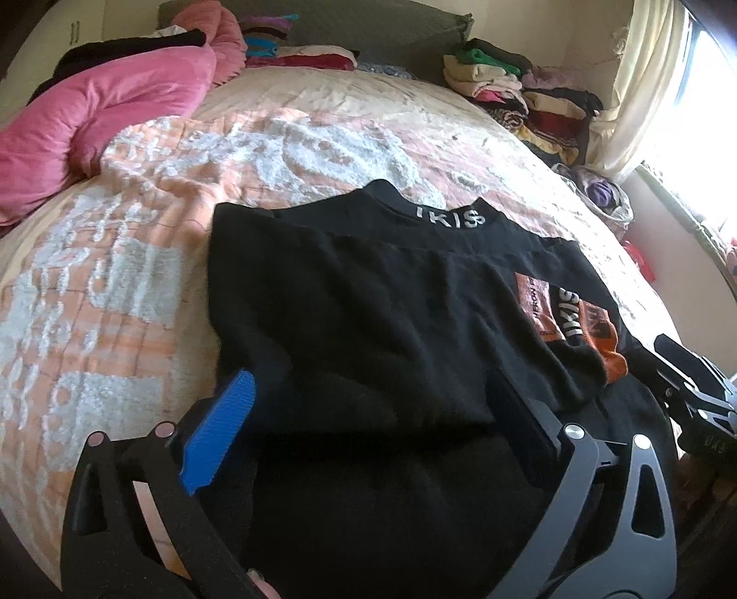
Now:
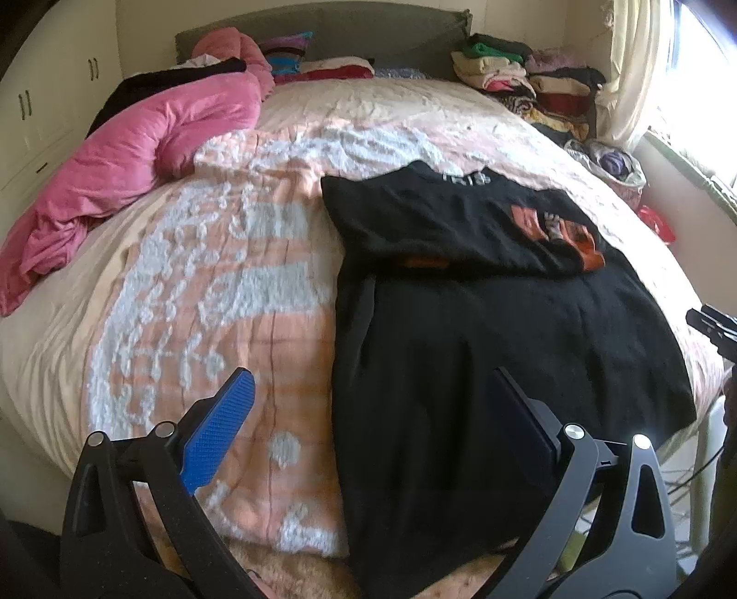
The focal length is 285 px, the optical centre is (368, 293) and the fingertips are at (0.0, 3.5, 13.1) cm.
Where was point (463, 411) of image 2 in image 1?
out of view
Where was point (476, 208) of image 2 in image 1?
[464, 282]
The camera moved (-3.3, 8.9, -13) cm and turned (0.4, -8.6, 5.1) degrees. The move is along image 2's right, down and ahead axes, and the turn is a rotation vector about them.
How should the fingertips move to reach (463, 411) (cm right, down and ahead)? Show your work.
Same point in image 1: out of view, so can't triangulate
Depth: about 17.2 cm
Right of the camera: about 6.4 cm
Down from the camera: about 7.9 cm
Offset = (right, down, depth) - fingertips = (6.4, 7.9, 17.2) - (0.0, 3.5, 13.1) = (6.4, 4.4, 4.1) cm
If I closed now, would that point be between the fingertips? no
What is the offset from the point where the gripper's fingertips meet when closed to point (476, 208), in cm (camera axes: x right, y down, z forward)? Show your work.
Same point in image 1: (464, 282)
Lens distortion: too large to triangulate
Depth: about 31.8 cm
Right of the camera: about 13.1 cm
Down from the camera: about -10.3 cm
Offset = (right, down, depth) - fingertips = (13.1, -10.3, 31.8) - (0.0, 3.5, 13.1) = (13.1, -13.8, 18.7) cm
If I closed now, would that point be between the fingertips? no
